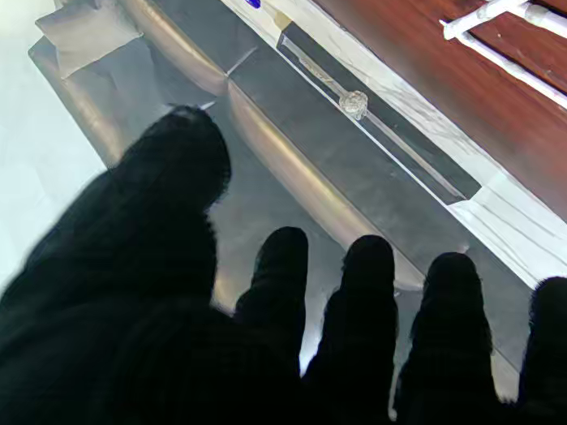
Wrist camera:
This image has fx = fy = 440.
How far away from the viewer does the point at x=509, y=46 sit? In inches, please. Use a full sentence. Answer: Looking through the camera, the point at x=509, y=46 is about 9.6 in away.
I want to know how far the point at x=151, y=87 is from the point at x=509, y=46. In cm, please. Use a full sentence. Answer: The actual distance between the point at x=151, y=87 and the point at x=509, y=46 is close to 61.4 cm.
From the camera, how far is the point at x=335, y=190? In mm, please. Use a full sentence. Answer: From the lens, the point at x=335, y=190 is about 615 mm away.
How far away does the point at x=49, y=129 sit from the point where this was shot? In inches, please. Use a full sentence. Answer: The camera is separated from the point at x=49, y=129 by 29.9 in.
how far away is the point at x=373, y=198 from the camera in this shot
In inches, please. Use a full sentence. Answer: The point at x=373, y=198 has a depth from the camera of 23.6 in.
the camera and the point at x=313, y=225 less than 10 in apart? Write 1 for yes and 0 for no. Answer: 0
